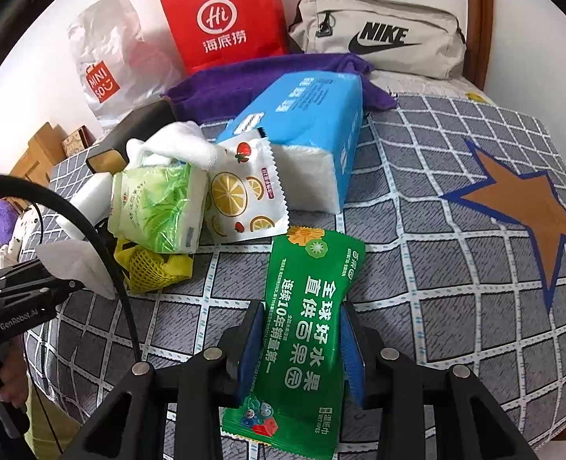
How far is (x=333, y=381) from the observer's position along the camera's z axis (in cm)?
9.5

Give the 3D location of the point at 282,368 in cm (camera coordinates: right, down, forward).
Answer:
(-0.1, 6.4, 9.9)

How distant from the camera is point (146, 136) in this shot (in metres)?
0.244

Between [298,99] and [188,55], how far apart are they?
44.1cm

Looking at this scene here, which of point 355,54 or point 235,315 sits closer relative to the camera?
point 235,315

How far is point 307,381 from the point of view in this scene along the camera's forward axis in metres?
0.096

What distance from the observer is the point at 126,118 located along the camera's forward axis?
260 mm

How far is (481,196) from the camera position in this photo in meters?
0.149

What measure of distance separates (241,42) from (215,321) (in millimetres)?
508

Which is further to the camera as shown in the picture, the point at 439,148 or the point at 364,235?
the point at 439,148

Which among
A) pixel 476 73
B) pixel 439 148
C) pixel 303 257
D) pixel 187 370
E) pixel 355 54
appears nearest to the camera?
pixel 187 370

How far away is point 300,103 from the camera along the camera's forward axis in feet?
0.536

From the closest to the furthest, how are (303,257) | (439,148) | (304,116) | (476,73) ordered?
(303,257), (304,116), (439,148), (476,73)

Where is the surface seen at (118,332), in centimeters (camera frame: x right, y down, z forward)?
(-12.8, 7.5, 14.4)

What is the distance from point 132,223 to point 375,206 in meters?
0.164

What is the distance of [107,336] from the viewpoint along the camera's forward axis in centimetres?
14.2

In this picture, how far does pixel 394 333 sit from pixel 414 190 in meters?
0.111

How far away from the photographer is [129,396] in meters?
0.051

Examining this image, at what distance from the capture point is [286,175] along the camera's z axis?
15.4 centimetres

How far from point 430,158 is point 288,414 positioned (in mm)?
228

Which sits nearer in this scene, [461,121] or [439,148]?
[439,148]

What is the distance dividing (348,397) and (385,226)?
0.107 m

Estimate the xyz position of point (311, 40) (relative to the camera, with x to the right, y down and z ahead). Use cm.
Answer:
(4.5, -37.1, 36.6)
